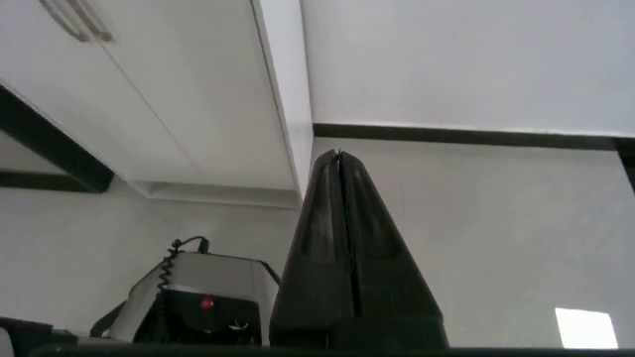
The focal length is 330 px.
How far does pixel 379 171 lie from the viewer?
99.8cm

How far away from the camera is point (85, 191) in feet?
3.410

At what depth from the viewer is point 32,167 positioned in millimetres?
1018

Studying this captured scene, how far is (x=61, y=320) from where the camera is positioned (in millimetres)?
918

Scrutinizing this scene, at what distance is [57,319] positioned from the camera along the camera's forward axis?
0.918 metres

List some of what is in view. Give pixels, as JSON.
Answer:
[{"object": "pale floor", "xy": [476, 228]}]

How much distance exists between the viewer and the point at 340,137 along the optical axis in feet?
3.513
